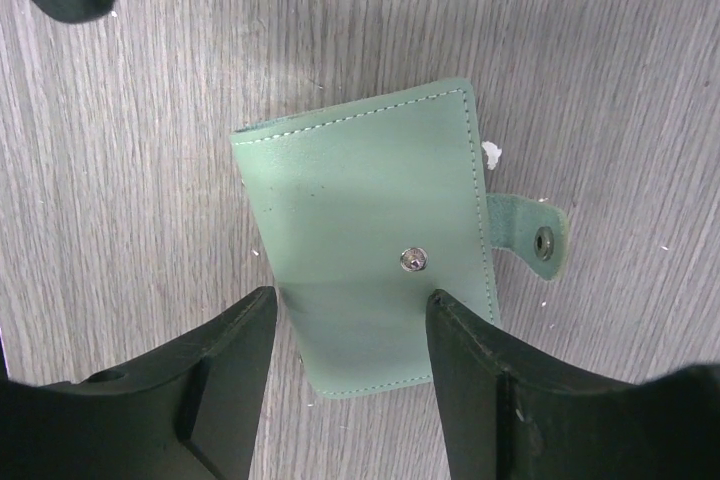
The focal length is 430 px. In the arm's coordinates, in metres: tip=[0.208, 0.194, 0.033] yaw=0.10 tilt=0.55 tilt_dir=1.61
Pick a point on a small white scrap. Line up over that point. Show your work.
Small white scrap: at (493, 152)
Spot straight below the gripper: (347, 297)
Offset right in the image ≈ 0.053 m
Offset up in the image ≈ 0.046 m
Image right, in the arm's axes = (cos(yaw), sin(yaw)) = (cos(0.10), sin(0.10)) = (0.995, 0.100)
Image up, in the arm's axes = (-sin(yaw), cos(yaw)) = (-0.100, 0.995)
Move = offset right × image right + offset up × image up = 0.053 × (0.995, 0.100) + 0.046 × (-0.100, 0.995) = (0.048, 0.051) m
Target = tip + move = (0.208, 0.194) + (0.048, 0.051) = (0.256, 0.245) m
Length of the move = √(0.048² + 0.051²) = 0.070 m
Lined up to begin with (within 0.02 m)? 0.070 ≥ 0.02, so no
